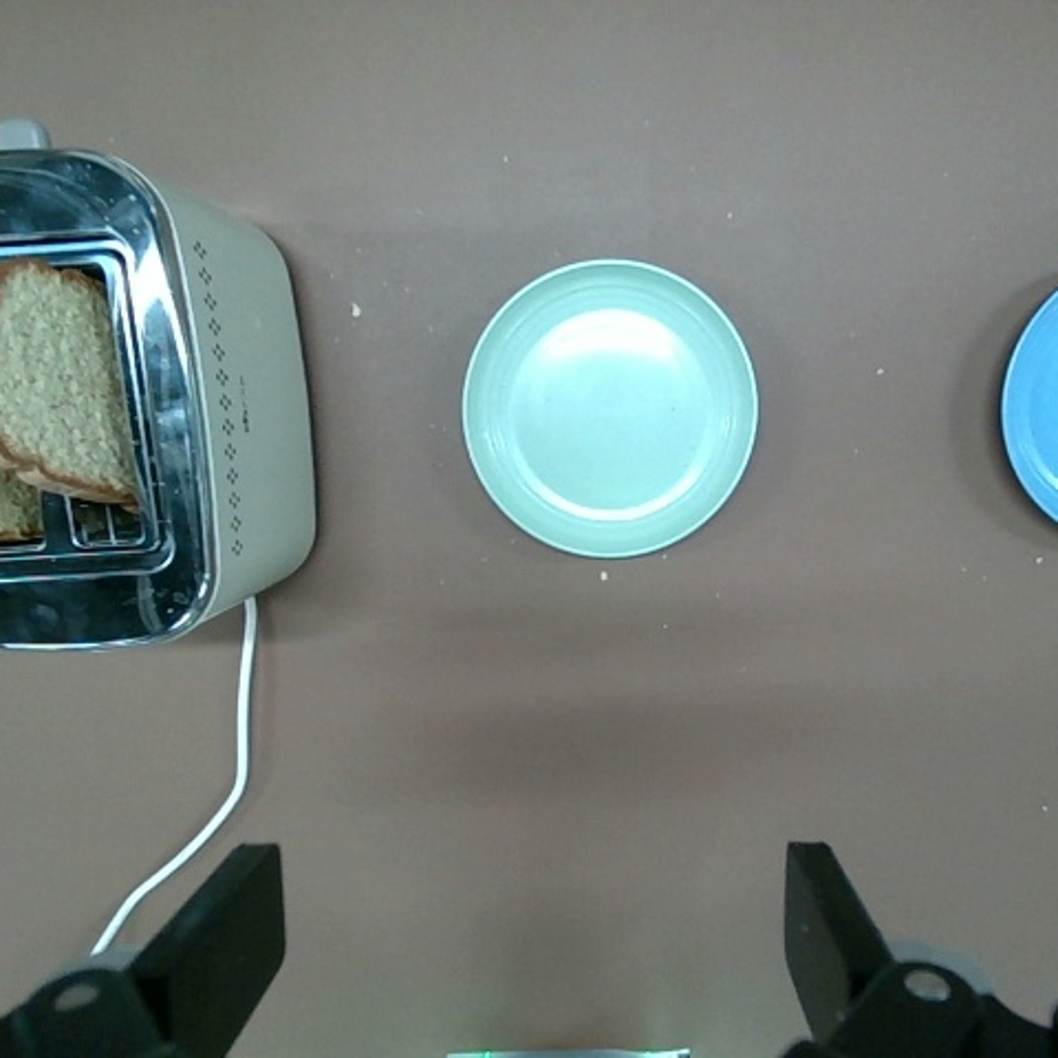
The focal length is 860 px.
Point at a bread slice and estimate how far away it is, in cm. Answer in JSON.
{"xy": [38, 380], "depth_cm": 39.4}
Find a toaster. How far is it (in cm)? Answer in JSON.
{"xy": [195, 281], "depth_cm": 43.7}
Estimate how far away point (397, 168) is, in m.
0.575
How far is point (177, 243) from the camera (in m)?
0.425
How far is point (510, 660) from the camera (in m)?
0.629
